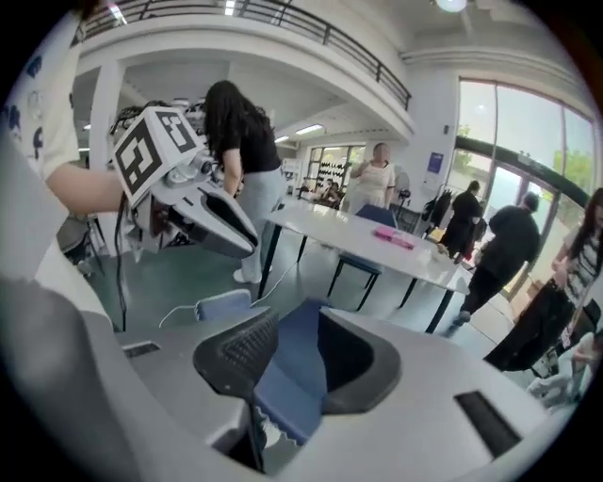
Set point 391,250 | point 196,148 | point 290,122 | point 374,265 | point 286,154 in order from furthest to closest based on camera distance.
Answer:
point 286,154 → point 290,122 → point 374,265 → point 391,250 → point 196,148

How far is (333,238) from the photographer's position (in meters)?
0.67

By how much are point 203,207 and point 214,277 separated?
4.674 feet

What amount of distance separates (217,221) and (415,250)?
3.093 feet

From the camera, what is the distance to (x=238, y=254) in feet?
0.56

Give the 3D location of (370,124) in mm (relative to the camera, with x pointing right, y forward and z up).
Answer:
(1818, 2896, 3011)

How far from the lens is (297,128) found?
3.86 m

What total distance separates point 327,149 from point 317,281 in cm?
508.2

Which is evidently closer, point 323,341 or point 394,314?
point 323,341

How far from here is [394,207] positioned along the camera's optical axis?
291.4 cm

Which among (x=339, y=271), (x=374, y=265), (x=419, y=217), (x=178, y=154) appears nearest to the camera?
(x=178, y=154)

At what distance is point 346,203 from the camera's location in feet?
13.50

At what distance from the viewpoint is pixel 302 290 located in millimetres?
1342

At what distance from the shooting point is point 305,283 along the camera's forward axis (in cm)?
143.2

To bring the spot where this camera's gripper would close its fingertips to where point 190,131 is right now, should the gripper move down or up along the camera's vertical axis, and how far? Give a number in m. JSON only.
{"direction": "up", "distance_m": 0.193}

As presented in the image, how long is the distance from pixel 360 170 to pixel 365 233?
1257 mm

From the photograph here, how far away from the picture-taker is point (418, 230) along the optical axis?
9.020 feet

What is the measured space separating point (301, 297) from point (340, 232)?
0.79m

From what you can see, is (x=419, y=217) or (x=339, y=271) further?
(x=419, y=217)

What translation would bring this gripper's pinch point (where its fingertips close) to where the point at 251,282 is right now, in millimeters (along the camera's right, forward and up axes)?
(-479, 1203, -367)

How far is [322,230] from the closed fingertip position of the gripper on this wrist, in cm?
67.1

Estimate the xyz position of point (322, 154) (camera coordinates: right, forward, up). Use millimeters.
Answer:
(821, 4915, 3238)

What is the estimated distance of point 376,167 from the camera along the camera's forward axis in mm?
1533

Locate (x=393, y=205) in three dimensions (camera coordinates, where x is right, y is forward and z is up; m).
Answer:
(2.143, 2.925, 0.794)

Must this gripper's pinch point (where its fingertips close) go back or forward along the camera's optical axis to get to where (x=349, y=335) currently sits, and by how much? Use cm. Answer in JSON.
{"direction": "back", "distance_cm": 4.0}

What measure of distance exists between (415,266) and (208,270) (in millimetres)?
1703

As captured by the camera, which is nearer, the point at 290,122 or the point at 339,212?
the point at 339,212
